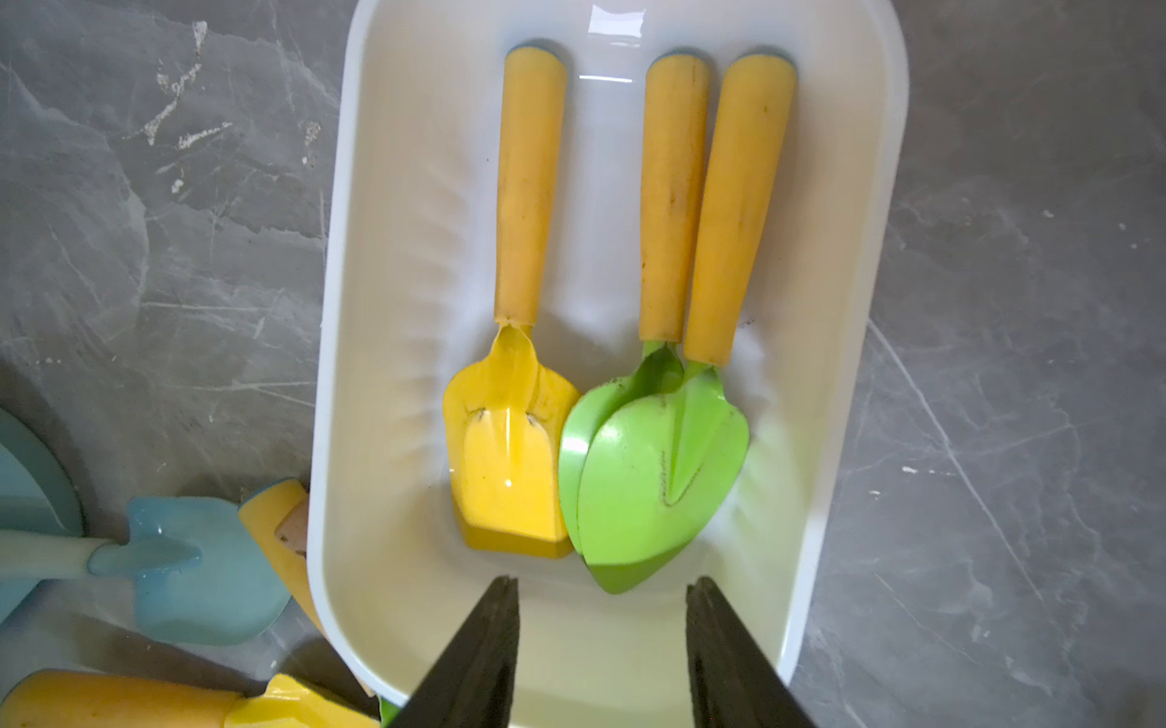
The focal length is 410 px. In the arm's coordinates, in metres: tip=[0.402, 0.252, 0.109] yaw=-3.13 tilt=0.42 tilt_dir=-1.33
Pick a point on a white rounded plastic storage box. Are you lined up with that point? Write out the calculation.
White rounded plastic storage box: pixel (398, 577)
Spot straight below the gripper: (613, 492)
Gap right in the image ≈ -0.087 m
Gap up in the image ≈ -0.035 m
Image right, in the arm's axes = (cos(yaw), sin(yaw)) = (cos(-3.13), sin(-3.13)) = (-1.000, -0.012)
Image up, in the arm's axes = (-sin(yaw), cos(yaw)) = (0.012, -1.000)
Move = gap right × image right + gap up × image up = -0.087 × (-1.000, -0.012) + (-0.035) × (0.012, -1.000) = (0.087, 0.036) m
Target = tip + move = (0.402, 0.252) + (0.087, 0.036) = (0.489, 0.288) m
Length of the move = √(0.087² + 0.036²) = 0.094 m
Lined up (within 0.02 m)? 0.094 ≥ 0.02, so no
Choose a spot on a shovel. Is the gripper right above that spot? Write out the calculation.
Shovel: pixel (665, 456)
Spot straight below the gripper: (613, 492)
Gap right in the image ≈ 0.020 m
Gap up in the image ≈ 0.015 m
Image right, in the arm's axes = (cos(yaw), sin(yaw)) = (cos(-3.13), sin(-3.13)) = (-1.000, -0.012)
Image up, in the arm's axes = (-sin(yaw), cos(yaw)) = (0.012, -1.000)
Move = gap right × image right + gap up × image up = 0.020 × (-1.000, -0.012) + 0.015 × (0.012, -1.000) = (-0.020, -0.015) m
Target = tip + move = (0.402, 0.252) + (-0.020, -0.015) = (0.382, 0.237) m
Length of the move = √((-0.020)² + (-0.015)²) = 0.025 m
Lined up (within 0.02 m)? 0.025 ≥ 0.02, so no
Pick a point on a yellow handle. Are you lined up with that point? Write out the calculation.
Yellow handle: pixel (759, 84)
Spot straight below the gripper: (613, 492)
Gap right in the image ≈ 0.050 m
Gap up in the image ≈ 0.138 m
Image right, in the arm's axes = (cos(yaw), sin(yaw)) = (cos(-3.13), sin(-3.13)) = (-1.000, -0.012)
Image up, in the arm's axes = (-sin(yaw), cos(yaw)) = (0.012, -1.000)
Move = gap right × image right + gap up × image up = 0.050 × (-1.000, -0.012) + 0.138 × (0.012, -1.000) = (-0.048, -0.139) m
Target = tip + move = (0.402, 0.252) + (-0.048, -0.139) = (0.354, 0.113) m
Length of the move = √((-0.048)² + (-0.139)²) = 0.147 m
Lined up (within 0.02 m)? 0.147 ≥ 0.02, so no
